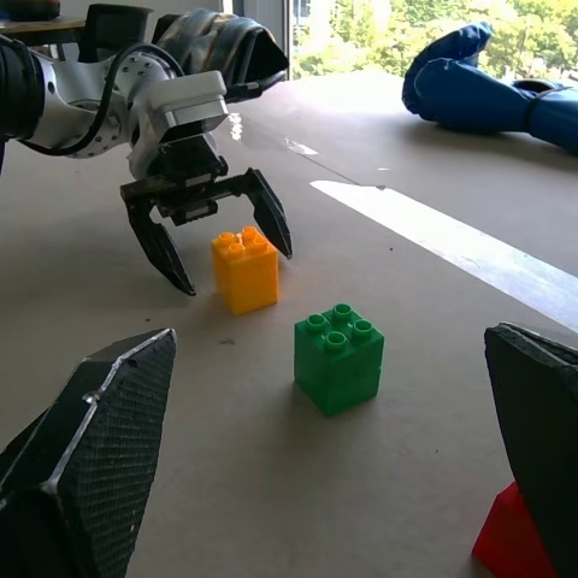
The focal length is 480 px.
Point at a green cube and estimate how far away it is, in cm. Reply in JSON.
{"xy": [340, 348], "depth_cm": 20.5}
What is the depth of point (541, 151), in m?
0.533
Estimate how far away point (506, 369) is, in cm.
8.9
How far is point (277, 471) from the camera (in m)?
0.196
